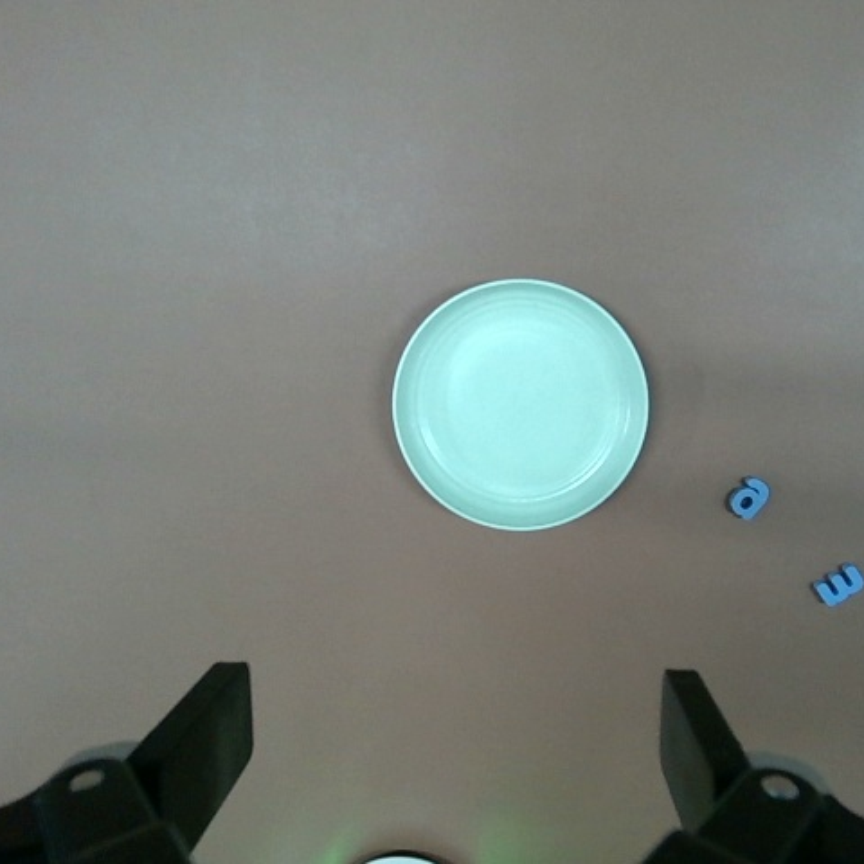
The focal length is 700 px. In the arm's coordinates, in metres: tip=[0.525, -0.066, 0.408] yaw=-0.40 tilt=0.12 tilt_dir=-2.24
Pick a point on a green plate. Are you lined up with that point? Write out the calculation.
Green plate: at (519, 387)
Where the gripper would land: (505, 414)
Gap right in the image ≈ 0.013 m
Gap up in the image ≈ 0.022 m
Image right, in the arm's axes = (cos(yaw), sin(yaw)) = (cos(-0.40), sin(-0.40)) = (0.921, -0.389)
Image up, in the arm's axes = (-sin(yaw), cos(yaw)) = (0.389, 0.921)
Move = gap right × image right + gap up × image up = 0.013 × (0.921, -0.389) + 0.022 × (0.389, 0.921) = (0.021, 0.015) m
Goal = tip + move = (0.525, -0.066) + (0.021, 0.015) = (0.546, -0.051) m
Length of the move = √(0.021² + 0.015²) = 0.026 m
Lined up (within 0.02 m)? 0.026 ≥ 0.02, so no
